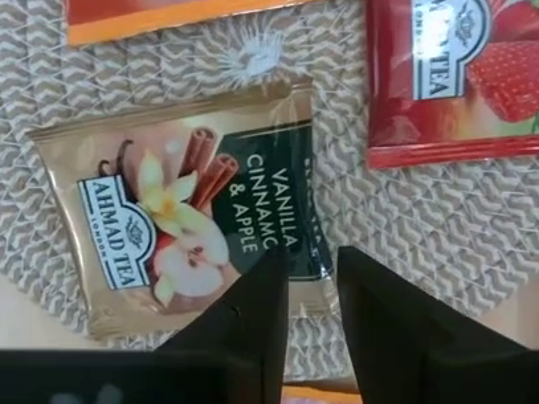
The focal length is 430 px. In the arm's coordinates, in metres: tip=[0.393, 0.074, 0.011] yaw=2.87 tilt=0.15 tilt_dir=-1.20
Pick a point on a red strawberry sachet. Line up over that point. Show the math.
Red strawberry sachet: pixel (518, 29)
Spot straight below the gripper: (313, 244)
Gap right in the image ≈ 0.047 m
Gap up in the image ≈ 0.056 m
Image right, in the arm's axes = (cos(yaw), sin(yaw)) = (cos(2.87), sin(2.87)) = (-0.963, 0.268)
Image up, in the arm's axes = (-sin(yaw), cos(yaw)) = (-0.268, -0.963)
Move = gap right × image right + gap up × image up = 0.047 × (-0.963, 0.268) + 0.056 × (-0.268, -0.963) = (-0.060, -0.041) m
Target = tip + move = (0.393, 0.074) + (-0.060, -0.041) = (0.333, 0.033) m
Distance to move = √((-0.060)² + (-0.041)²) = 0.073 m
Lined up already (within 0.02 m)? 0.073 ≥ 0.02, so no
